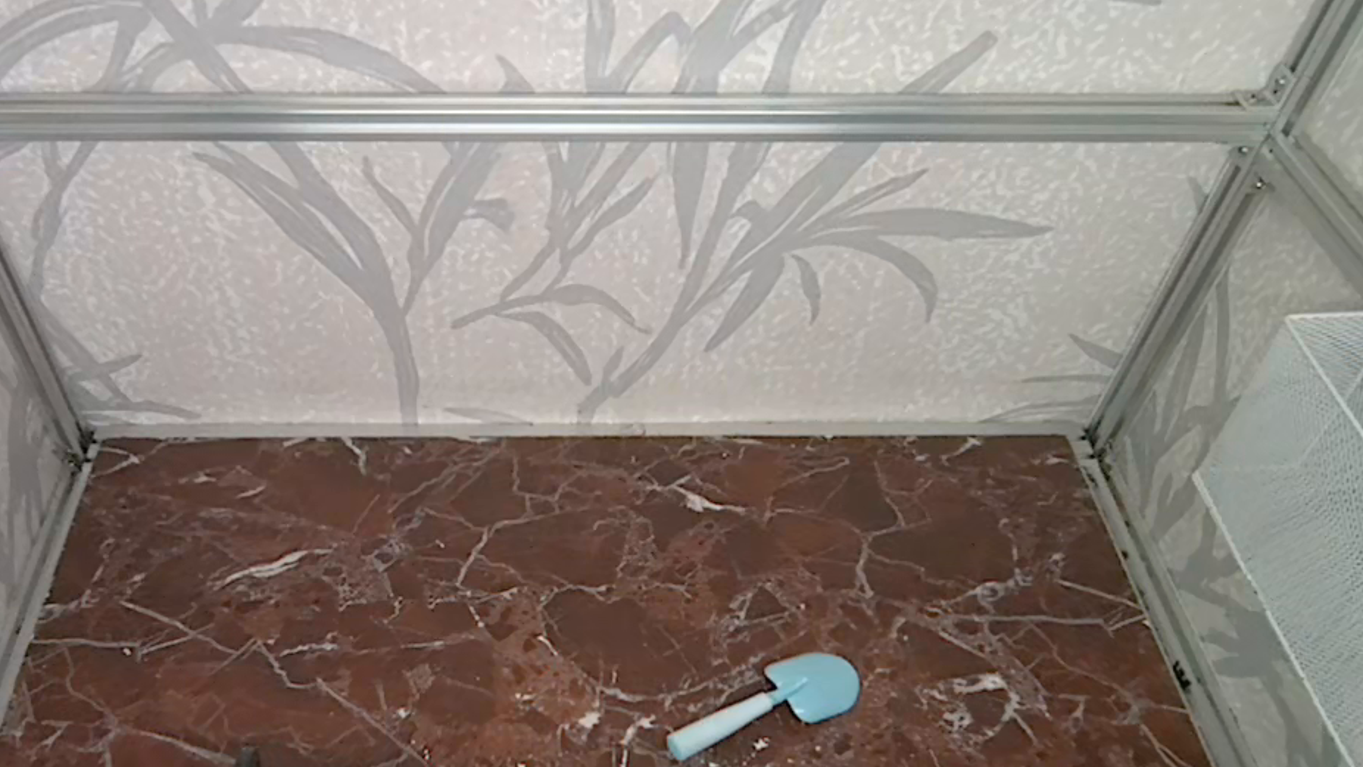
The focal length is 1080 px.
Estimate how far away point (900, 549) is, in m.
1.14
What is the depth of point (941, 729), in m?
1.00
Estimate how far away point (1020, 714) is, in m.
1.01
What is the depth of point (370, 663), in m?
1.05
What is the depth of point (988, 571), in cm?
111.5
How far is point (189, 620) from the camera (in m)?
1.08
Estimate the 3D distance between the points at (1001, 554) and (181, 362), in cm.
91.1
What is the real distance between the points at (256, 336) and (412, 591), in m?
0.34
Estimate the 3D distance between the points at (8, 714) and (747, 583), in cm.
72.6
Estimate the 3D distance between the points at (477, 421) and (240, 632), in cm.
37.8
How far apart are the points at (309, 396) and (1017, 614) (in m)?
0.80
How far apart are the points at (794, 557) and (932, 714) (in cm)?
21.2
